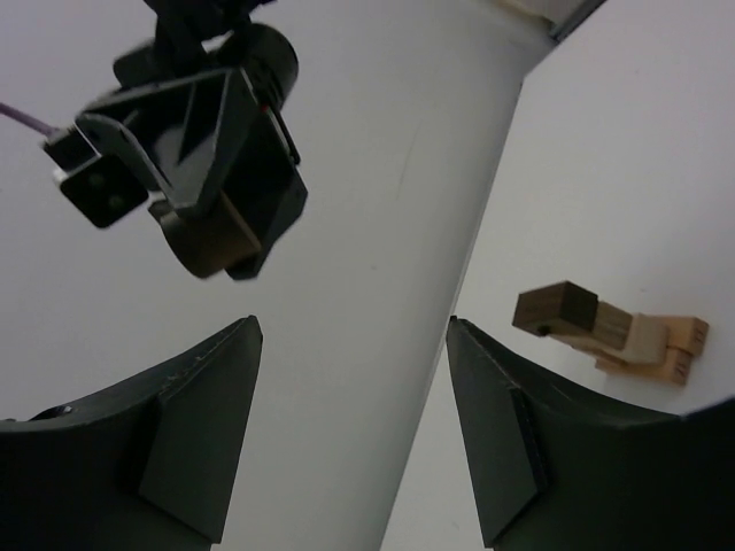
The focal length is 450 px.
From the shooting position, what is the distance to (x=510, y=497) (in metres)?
0.08

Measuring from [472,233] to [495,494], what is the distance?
2.632 ft

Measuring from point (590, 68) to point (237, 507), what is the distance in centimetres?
82.0

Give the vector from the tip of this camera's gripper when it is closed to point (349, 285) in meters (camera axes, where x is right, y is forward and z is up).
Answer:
(-0.032, 0.645, 0.002)

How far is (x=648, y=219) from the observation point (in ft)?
1.33

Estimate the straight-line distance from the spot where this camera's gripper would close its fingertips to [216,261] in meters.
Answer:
0.08

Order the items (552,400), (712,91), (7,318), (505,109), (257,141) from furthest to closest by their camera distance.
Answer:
1. (505,109)
2. (7,318)
3. (712,91)
4. (257,141)
5. (552,400)

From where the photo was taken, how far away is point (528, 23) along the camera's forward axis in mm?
1000

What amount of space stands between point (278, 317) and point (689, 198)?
1.908 feet

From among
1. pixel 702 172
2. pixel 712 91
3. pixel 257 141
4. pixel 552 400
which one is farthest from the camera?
pixel 712 91

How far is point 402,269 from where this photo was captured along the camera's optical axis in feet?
2.71

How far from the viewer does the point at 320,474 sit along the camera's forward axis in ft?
2.39

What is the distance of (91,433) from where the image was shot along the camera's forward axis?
0.06 metres

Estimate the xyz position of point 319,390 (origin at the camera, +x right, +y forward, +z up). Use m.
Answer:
(-0.087, 0.750, -0.191)

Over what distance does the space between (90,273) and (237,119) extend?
593mm

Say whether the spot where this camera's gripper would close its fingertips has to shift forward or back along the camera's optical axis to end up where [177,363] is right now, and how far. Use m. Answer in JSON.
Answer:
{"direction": "back", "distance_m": 0.044}

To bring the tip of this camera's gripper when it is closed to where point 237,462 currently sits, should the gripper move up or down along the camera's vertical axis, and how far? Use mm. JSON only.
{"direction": "down", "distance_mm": 34}

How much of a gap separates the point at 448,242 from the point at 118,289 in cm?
56.9

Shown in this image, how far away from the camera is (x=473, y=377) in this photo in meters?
0.11

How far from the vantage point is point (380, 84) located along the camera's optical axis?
872mm

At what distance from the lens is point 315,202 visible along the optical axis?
79.9cm

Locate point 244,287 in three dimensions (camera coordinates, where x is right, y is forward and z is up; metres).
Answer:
(-0.210, 0.739, -0.019)

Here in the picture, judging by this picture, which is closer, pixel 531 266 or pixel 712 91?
pixel 712 91

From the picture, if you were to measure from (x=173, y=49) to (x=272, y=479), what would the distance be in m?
0.63

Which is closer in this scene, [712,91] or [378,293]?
[712,91]

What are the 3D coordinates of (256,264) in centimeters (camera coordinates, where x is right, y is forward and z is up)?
(-5.4, 21.0, 0.5)

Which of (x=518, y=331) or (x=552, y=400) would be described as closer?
(x=552, y=400)
